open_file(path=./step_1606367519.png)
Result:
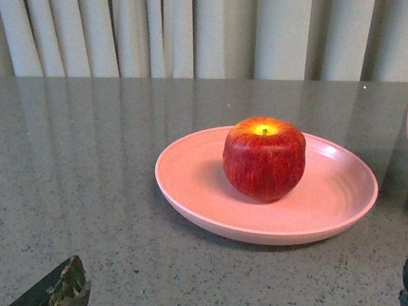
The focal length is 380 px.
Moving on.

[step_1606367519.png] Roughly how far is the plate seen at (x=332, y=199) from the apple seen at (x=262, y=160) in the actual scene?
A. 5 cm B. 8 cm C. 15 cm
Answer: B. 8 cm
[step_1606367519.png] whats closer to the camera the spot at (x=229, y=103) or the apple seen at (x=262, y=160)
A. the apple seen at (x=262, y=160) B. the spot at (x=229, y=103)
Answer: A. the apple seen at (x=262, y=160)
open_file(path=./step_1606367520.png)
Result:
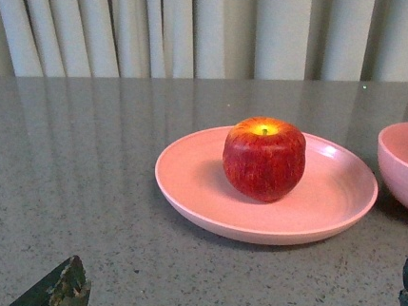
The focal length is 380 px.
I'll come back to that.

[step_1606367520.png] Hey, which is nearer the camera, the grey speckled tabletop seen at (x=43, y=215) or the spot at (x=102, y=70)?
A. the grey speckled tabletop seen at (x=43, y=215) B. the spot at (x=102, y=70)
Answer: A. the grey speckled tabletop seen at (x=43, y=215)
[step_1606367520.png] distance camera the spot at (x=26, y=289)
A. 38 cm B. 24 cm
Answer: B. 24 cm
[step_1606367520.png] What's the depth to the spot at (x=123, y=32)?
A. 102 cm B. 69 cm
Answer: B. 69 cm
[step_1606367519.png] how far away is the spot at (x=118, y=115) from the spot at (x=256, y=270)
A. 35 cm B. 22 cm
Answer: A. 35 cm
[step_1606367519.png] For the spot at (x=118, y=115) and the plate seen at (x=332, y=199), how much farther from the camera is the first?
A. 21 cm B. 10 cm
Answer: A. 21 cm
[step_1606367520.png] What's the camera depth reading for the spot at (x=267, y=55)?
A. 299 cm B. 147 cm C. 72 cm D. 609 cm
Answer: C. 72 cm
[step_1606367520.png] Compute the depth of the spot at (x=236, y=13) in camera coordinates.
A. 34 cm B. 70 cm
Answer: B. 70 cm
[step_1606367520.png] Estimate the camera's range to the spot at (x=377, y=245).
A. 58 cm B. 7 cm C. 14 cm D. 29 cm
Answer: D. 29 cm
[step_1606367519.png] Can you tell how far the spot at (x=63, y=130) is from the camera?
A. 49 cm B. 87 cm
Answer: A. 49 cm
